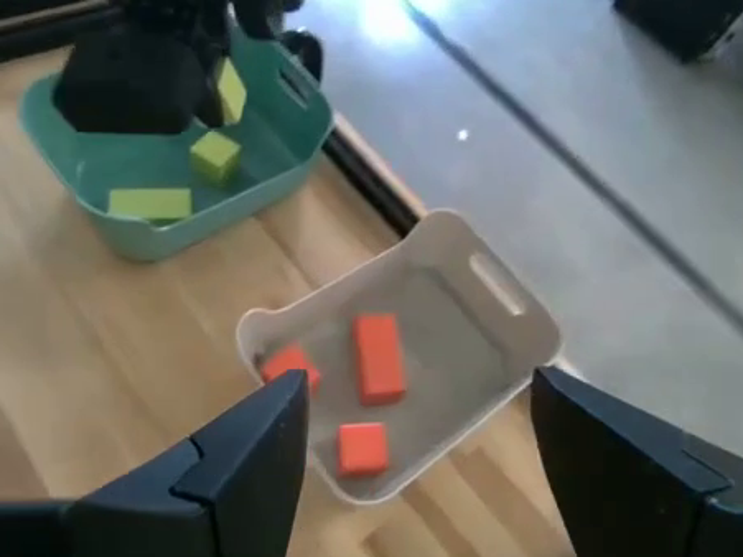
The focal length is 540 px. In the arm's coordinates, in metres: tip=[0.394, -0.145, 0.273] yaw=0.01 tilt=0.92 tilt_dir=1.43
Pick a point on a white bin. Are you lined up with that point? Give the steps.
White bin: at (501, 297)
Going straight down, the gripper lands at: (312, 547)
Offset right in the image: about 0.129 m
Offset up in the image: about 0.172 m
Image right, in the arm's axes = (cos(yaw), sin(yaw)) = (cos(0.01), sin(0.01)) = (1.000, 0.010)
Image up, in the arm's axes = (-sin(yaw), cos(yaw)) = (-0.010, 1.000)
Move = offset right * image right + offset up * image up = 0.129 * (1.000, 0.010) + 0.172 * (-0.010, 1.000) = (0.127, 0.173) m
New position = tip + move = (0.394, -0.145) + (0.127, 0.173) = (0.521, 0.028) m
Distance to move = sqrt(0.127^2 + 0.173^2) = 0.215 m
Lined up (within 0.02 m)? 0.215 >= 0.02, so no
